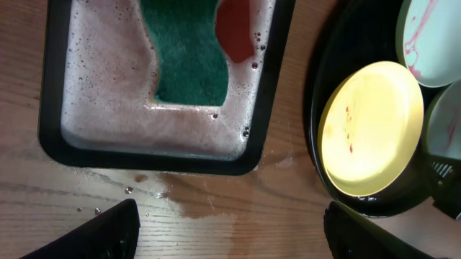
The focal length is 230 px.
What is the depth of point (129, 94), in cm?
21.2
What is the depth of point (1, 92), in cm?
18.7
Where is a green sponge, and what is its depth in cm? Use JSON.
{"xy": [178, 19], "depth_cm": 20.0}
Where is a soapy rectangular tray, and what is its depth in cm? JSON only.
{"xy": [73, 157], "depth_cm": 20.2}
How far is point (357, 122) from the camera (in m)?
0.317
